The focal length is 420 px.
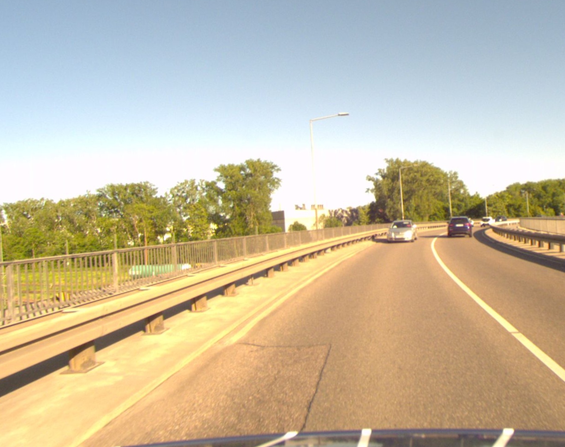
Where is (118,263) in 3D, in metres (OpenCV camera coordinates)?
(-3.42, 0.86, 10.05)

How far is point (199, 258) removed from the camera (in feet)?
44.5

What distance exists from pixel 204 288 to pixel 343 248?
629 inches

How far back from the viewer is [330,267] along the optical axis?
1451cm

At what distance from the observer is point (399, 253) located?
61.5 feet

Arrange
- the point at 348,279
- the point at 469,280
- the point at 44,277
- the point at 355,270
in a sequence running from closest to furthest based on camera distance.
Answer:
the point at 44,277
the point at 469,280
the point at 348,279
the point at 355,270

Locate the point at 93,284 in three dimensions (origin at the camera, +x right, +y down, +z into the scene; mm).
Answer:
(-3588, 1200, 9250)

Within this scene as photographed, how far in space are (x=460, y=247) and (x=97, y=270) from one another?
16.9 m

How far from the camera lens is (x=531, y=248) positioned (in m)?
16.8

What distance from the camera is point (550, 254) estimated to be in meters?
14.1

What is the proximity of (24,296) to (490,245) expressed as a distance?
1974 cm

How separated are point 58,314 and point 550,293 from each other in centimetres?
927

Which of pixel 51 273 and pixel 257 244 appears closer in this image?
pixel 51 273

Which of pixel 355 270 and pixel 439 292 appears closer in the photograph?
pixel 439 292

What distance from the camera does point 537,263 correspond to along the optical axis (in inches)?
497

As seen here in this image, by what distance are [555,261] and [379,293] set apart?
7.48m

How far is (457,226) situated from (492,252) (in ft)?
35.9

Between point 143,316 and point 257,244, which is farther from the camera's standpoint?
point 257,244

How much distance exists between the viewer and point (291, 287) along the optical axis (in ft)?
33.4

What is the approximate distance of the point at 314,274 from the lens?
40.6 feet

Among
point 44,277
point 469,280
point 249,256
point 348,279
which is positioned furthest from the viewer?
point 249,256

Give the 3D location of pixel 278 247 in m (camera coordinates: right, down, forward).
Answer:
(-0.04, 1.14, 20.46)

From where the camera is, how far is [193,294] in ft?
21.1
